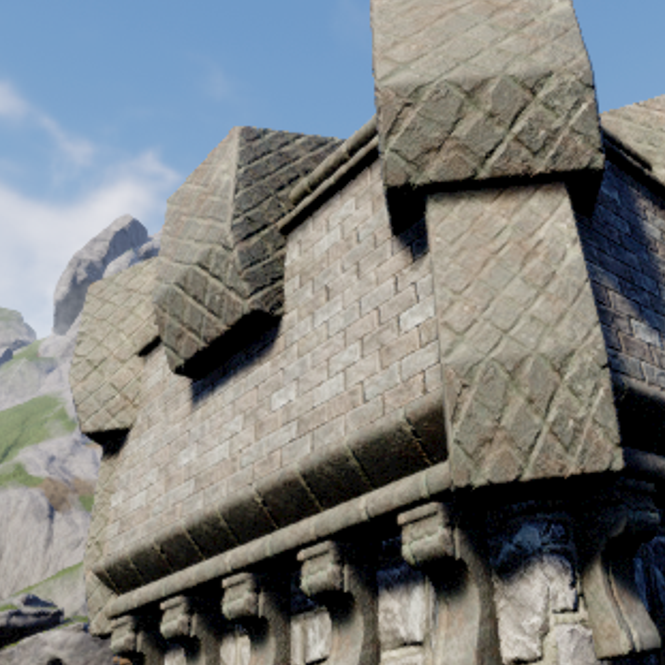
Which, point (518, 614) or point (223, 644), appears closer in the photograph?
point (518, 614)

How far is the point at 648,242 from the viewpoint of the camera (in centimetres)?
480

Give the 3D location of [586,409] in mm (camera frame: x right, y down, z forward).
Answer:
(1327, 396, 3418)

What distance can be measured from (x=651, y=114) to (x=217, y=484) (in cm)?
491

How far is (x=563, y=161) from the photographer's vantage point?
390cm

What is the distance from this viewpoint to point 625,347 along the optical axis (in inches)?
154

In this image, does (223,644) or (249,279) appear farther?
(223,644)

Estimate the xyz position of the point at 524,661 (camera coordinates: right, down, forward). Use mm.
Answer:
(991, 1650, 3488)

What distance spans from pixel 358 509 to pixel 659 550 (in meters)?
1.92

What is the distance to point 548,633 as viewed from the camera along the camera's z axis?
3455mm

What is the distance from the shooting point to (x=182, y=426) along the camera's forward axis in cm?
653

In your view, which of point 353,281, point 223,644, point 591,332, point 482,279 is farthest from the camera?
point 223,644

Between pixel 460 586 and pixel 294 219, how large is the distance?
3159 mm

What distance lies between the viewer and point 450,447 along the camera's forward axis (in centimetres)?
352

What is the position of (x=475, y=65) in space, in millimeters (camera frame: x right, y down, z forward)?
(897, -1684, 4072)

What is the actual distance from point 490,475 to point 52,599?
79681 mm

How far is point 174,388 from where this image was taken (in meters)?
6.96

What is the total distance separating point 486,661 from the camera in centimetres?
355

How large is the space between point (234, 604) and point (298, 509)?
96 cm

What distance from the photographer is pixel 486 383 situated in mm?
3533

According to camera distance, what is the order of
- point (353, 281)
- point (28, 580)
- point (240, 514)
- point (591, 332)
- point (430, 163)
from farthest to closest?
point (28, 580), point (240, 514), point (353, 281), point (430, 163), point (591, 332)

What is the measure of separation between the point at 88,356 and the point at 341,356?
4185mm

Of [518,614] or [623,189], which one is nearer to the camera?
[518,614]
